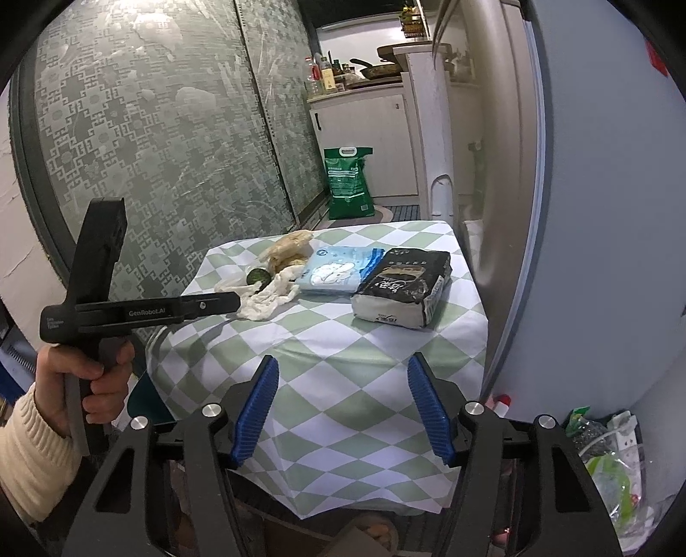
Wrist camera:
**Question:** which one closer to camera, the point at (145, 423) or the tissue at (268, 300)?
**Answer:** point at (145, 423)

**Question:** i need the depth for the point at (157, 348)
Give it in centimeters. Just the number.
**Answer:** 21

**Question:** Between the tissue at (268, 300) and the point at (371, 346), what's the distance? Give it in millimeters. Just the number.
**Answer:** 106

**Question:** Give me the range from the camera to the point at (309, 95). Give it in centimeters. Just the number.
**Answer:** 122

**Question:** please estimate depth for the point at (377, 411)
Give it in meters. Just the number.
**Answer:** 0.16

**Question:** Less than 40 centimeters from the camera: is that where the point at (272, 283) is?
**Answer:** yes

